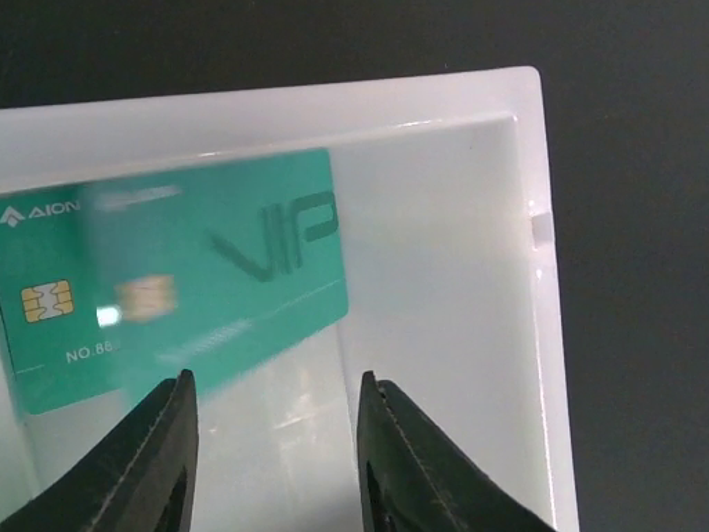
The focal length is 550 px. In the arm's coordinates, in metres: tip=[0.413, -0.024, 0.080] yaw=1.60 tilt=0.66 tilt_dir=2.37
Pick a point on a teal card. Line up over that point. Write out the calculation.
Teal card: at (130, 281)
Spot straight below the gripper: (173, 341)
Error right in the image ≈ -0.011 m
Error up in the image ≈ 0.017 m
Image right, in the arm's axes = (cos(yaw), sin(yaw)) = (cos(1.60), sin(1.60)) = (-0.029, 1.000)
Image up, in the arm's axes = (-sin(yaw), cos(yaw)) = (-1.000, -0.029)
Move = error right * image right + error up * image up = -0.011 * (-0.029, 1.000) + 0.017 * (-1.000, -0.029) = (-0.017, -0.011) m
New position = tip + move = (0.413, -0.024) + (-0.017, -0.011) = (0.396, -0.035) m
Length of the move = sqrt((-0.017)^2 + (-0.011)^2) = 0.02025 m
Lined up already (within 0.02 m)? 0.02025 >= 0.02, so no
